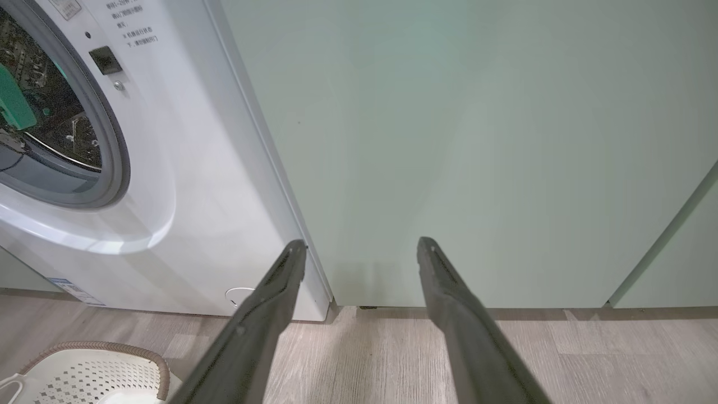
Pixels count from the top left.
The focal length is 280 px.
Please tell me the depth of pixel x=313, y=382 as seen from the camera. Relative to the camera, pixel x=313, y=382 sits at a depth of 45.2 cm.
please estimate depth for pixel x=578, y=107 The depth of pixel x=578, y=107 is 21.1 cm.
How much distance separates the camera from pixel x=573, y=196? Pixel x=573, y=196 sits 26.8 cm from the camera.
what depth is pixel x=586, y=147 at Pixel x=586, y=147 lies at roughly 23.2 cm from the camera.
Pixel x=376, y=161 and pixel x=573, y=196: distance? A straight line from pixel x=376, y=161 to pixel x=573, y=196 would be 20.1 cm long.
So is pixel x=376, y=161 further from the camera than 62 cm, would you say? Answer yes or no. No.
